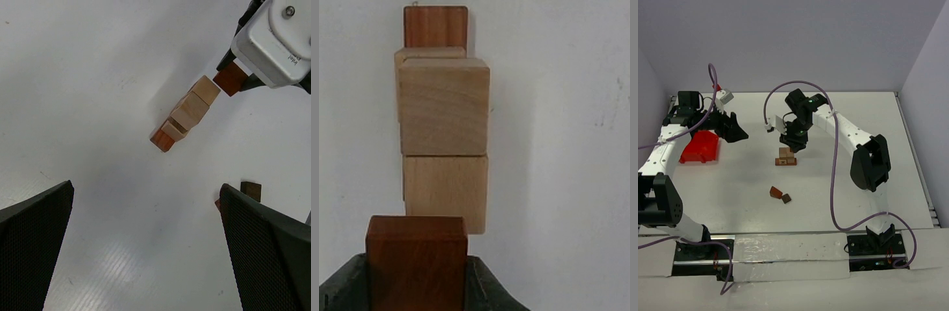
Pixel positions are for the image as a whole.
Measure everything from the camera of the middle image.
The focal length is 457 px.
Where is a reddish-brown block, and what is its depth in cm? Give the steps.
Location: (415, 266)
Opposite edges: (369, 267), (465, 267)
Apparent size = 465 - 369 = 96 px
Real size ~ 2.9 cm
Depth = focal length * real size / apparent size = 457 * 2.9 / 96 = 13.8 cm
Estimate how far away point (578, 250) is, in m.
0.27
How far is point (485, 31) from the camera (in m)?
0.22
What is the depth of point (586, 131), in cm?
24.2
